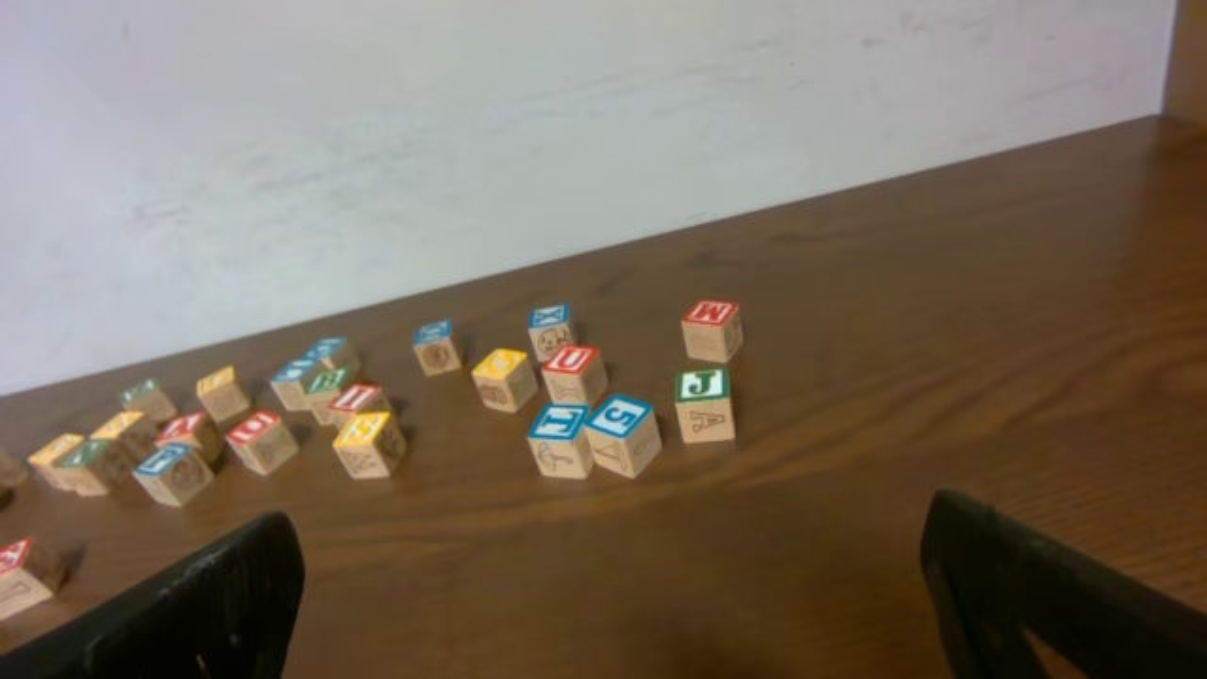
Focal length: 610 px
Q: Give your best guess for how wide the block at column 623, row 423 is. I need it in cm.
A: 4.5 cm
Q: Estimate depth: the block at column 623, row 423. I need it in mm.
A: 336 mm
